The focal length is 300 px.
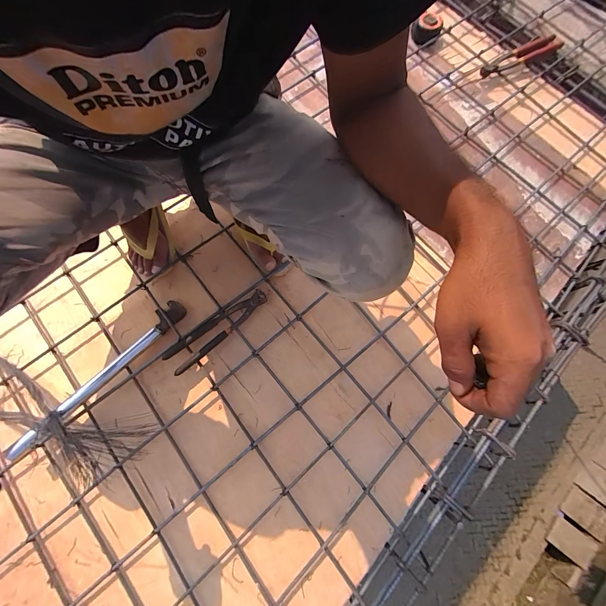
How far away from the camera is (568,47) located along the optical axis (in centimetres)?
78.7

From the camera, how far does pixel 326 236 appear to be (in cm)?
30.5

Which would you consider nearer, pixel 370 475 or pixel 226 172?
pixel 226 172

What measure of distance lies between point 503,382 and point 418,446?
43.0 centimetres

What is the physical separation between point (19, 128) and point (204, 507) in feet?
2.109

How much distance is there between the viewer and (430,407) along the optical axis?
566 mm

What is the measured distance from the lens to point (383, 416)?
565 millimetres

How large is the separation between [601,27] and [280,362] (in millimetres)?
1197

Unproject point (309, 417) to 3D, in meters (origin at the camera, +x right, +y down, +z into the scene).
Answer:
(0.012, 0.218, 0.567)

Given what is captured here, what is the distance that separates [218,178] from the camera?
0.413 meters

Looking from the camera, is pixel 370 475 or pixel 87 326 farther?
pixel 87 326

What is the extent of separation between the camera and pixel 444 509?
0.504 metres

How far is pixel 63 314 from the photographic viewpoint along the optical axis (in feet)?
2.118

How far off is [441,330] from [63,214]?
0.467 meters

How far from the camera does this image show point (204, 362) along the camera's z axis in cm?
60.6

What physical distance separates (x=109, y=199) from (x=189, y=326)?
0.279 meters

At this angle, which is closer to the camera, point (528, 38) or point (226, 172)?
point (226, 172)

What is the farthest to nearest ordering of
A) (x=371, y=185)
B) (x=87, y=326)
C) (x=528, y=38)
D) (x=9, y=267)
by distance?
(x=528, y=38) → (x=87, y=326) → (x=9, y=267) → (x=371, y=185)

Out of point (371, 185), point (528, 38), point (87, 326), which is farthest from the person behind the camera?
point (528, 38)

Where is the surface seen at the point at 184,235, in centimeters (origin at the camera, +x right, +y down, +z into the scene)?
(-27.3, -15.5, 68.3)

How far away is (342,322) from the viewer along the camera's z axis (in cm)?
62.2

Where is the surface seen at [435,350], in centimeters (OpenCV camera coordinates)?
(26.7, 9.6, 60.0)

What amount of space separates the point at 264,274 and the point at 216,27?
459mm
